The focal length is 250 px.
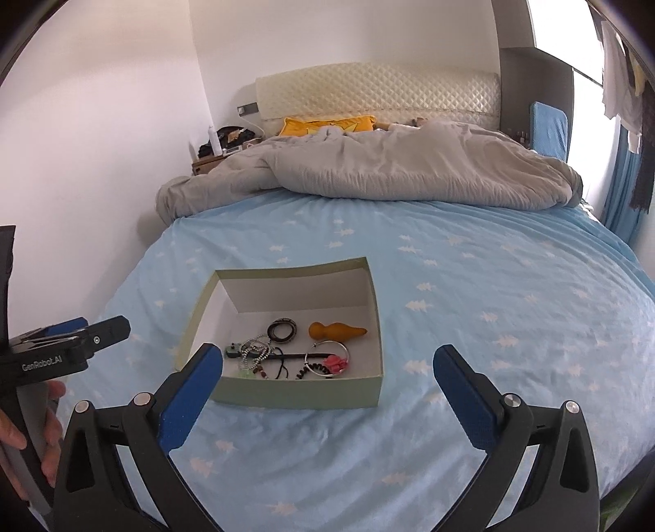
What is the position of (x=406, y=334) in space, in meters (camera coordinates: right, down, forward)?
(0.125, 0.094, 0.364)

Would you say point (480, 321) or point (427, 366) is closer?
point (427, 366)

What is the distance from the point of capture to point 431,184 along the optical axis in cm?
61.1

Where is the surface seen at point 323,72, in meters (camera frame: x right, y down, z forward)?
(-0.010, -1.316, 1.264)

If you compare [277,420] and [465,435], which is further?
[277,420]

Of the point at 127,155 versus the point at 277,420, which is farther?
the point at 127,155

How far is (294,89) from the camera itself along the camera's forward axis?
1364 mm

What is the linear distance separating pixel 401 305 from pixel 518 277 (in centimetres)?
26.9

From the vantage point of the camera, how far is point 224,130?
1628mm

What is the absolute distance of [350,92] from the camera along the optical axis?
4.365 ft

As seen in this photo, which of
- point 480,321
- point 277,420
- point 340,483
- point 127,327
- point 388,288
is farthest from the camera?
point 388,288

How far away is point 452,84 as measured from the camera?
1.15 m

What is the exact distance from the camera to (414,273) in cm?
45.6

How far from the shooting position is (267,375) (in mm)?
343

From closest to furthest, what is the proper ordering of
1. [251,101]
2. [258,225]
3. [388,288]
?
1. [388,288]
2. [258,225]
3. [251,101]

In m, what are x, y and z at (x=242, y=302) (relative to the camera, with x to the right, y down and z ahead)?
(-0.142, 0.050, 0.416)

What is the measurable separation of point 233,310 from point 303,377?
17.6 centimetres

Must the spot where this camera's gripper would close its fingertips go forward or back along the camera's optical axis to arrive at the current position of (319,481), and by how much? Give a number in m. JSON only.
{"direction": "forward", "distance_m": 0.089}

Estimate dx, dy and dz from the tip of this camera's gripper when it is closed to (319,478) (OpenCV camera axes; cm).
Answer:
(-0.7, 20.4, 9.3)

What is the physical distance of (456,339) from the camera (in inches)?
13.36

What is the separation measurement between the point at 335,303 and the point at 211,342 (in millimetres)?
204

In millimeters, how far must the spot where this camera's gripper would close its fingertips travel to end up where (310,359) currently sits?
245

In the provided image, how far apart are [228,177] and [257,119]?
4.010ft

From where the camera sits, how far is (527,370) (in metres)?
0.27

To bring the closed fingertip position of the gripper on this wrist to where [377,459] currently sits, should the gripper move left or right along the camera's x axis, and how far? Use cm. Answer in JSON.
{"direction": "right", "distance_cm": 6.1}

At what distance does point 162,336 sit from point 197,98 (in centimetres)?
184.1

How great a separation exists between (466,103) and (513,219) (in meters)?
1.28
